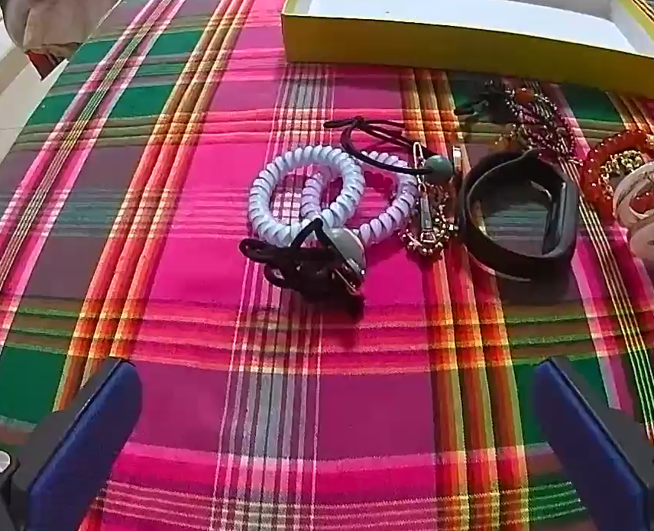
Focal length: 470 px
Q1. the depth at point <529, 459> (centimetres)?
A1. I'd say 13.9 cm.

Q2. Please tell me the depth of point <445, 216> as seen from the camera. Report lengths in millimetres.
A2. It's 196 mm away.

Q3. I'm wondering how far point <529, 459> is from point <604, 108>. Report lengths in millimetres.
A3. Roughly 225 mm in a straight line.

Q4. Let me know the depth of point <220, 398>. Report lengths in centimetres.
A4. Its depth is about 15.9 cm.

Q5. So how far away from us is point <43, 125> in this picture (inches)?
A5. It's roughly 10.2 in from the lens.

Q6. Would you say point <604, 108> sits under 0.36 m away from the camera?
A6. Yes.

